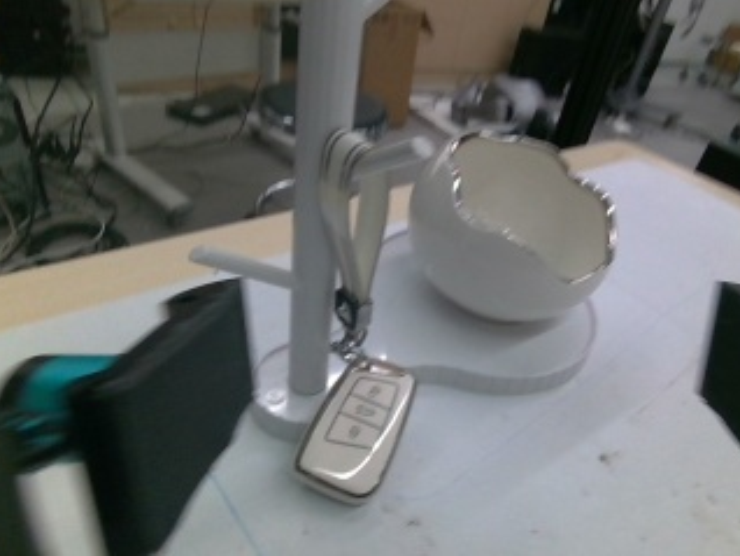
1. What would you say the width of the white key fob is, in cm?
4.0 cm
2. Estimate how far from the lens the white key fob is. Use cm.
23.3 cm
